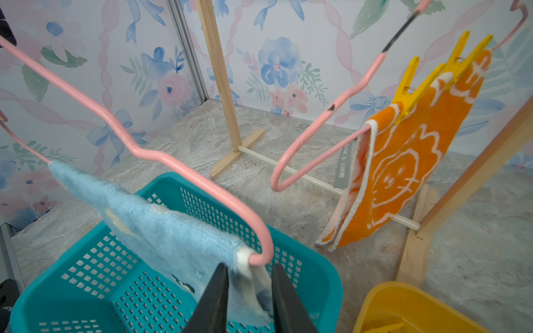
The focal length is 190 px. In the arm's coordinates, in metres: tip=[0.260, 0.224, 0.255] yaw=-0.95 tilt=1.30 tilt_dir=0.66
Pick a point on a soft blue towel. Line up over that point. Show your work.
Soft blue towel: pixel (182, 246)
Going straight down, the gripper lands at: (256, 272)
Error right in the picture ~ -0.047 m
Error up in the picture ~ 0.017 m
Picture right, in the arm's axes = (cos(yaw), sin(yaw)) = (cos(-0.95), sin(-0.95)) = (0.582, -0.813)
Picture up, in the arm's axes = (-sin(yaw), cos(yaw)) = (0.813, 0.582)
Move = error right * picture right + error up * picture up = -0.047 * (0.582, -0.813) + 0.017 * (0.813, 0.582) = (-0.014, 0.048) m
New position = tip + move = (0.260, 0.224) + (-0.014, 0.048) = (0.246, 0.272) m
Distance to move = sqrt((-0.014)**2 + 0.048**2) = 0.050 m
Lined up already (within 0.02 m)? 0.050 >= 0.02, so no
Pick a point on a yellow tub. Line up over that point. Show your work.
Yellow tub: pixel (398, 309)
Going straight down, the gripper lands at: (256, 272)
Error right in the picture ~ 0.164 m
Error up in the picture ~ 0.032 m, ignoring height (the point only appears below the landing spot because of the viewpoint)
Picture right, in the arm's axes = (cos(yaw), sin(yaw)) = (cos(-0.95), sin(-0.95)) = (0.582, -0.813)
Picture up, in the arm's axes = (-sin(yaw), cos(yaw)) = (0.813, 0.582)
Move = error right * picture right + error up * picture up = 0.164 * (0.582, -0.813) + 0.032 * (0.813, 0.582) = (0.121, -0.115) m
New position = tip + move = (0.260, 0.224) + (0.121, -0.115) = (0.381, 0.109) m
Distance to move = sqrt(0.121**2 + (-0.115)**2) = 0.167 m
Lined up already (within 0.02 m)? 0.167 >= 0.02, so no
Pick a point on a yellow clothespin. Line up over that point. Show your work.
Yellow clothespin: pixel (408, 98)
Going straight down, the gripper lands at: (256, 272)
Error right in the picture ~ 0.149 m
Error up in the picture ~ 0.137 m
Picture right, in the arm's axes = (cos(yaw), sin(yaw)) = (cos(-0.95), sin(-0.95)) = (0.582, -0.813)
Picture up, in the arm's axes = (-sin(yaw), cos(yaw)) = (0.813, 0.582)
Move = error right * picture right + error up * picture up = 0.149 * (0.582, -0.813) + 0.137 * (0.813, 0.582) = (0.198, -0.041) m
New position = tip + move = (0.260, 0.224) + (0.198, -0.041) = (0.458, 0.183) m
Distance to move = sqrt(0.198**2 + (-0.041)**2) = 0.202 m
Lined up already (within 0.02 m)? 0.202 >= 0.02, so no
